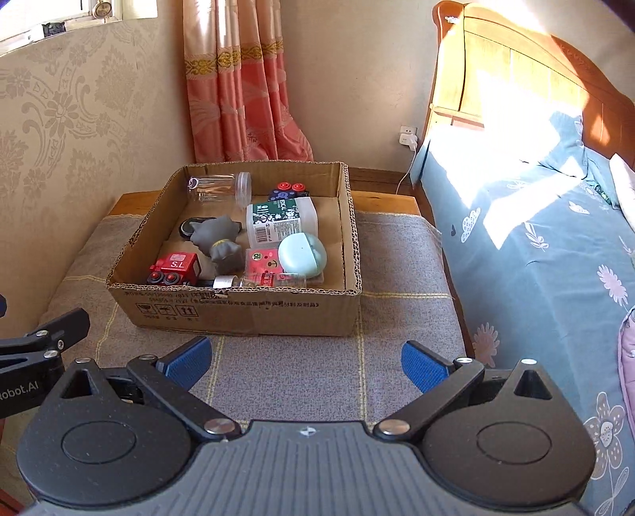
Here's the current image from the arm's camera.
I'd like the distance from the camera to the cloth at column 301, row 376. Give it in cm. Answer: 27.4
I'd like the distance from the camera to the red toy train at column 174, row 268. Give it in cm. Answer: 29.4
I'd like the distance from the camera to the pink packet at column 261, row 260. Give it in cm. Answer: 33.4
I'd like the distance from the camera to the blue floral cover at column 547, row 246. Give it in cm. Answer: 57.0
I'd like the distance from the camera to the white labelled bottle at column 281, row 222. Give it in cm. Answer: 33.1
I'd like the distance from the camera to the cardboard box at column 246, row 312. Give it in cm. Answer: 26.4
